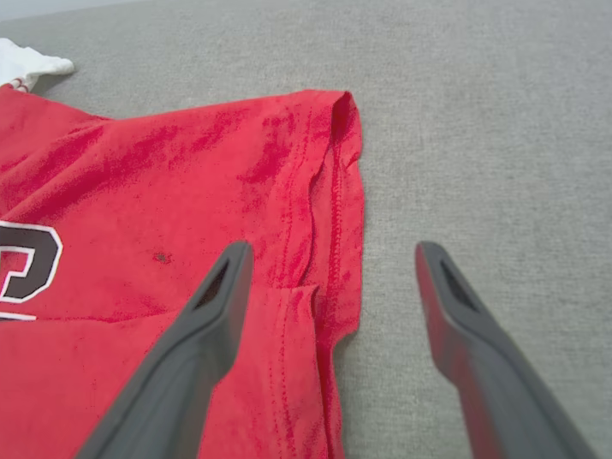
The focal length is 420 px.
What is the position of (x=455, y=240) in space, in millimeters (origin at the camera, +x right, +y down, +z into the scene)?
(74, 5, 205)

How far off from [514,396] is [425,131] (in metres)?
0.203

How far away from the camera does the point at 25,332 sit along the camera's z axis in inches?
7.99

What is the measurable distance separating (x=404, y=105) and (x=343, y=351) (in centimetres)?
16.0

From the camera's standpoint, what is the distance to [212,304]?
86 millimetres

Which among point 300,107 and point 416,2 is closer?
point 300,107

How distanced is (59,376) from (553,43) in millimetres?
355

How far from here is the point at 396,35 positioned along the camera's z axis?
0.314 m

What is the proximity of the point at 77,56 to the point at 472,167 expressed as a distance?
0.350 meters

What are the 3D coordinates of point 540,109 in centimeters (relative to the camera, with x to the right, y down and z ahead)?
(14.1, -7.3, 24.5)

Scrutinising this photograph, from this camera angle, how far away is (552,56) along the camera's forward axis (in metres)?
0.272

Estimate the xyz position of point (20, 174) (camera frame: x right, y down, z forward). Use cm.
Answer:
(-17.1, -3.3, 25.7)

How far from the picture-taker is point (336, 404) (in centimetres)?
17.0

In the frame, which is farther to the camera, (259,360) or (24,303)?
(24,303)

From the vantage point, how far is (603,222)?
0.650ft

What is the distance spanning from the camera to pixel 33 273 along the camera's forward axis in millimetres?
235

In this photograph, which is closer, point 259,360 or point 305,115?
point 259,360

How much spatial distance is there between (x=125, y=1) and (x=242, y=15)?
35.4 centimetres

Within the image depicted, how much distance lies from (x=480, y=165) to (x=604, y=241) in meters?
0.071

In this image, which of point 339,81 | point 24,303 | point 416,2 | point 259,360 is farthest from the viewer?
point 416,2

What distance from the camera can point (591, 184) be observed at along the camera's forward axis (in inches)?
8.29

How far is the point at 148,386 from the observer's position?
0.228 ft

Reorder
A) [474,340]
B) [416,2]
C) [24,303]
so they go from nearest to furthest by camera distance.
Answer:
[474,340] < [24,303] < [416,2]
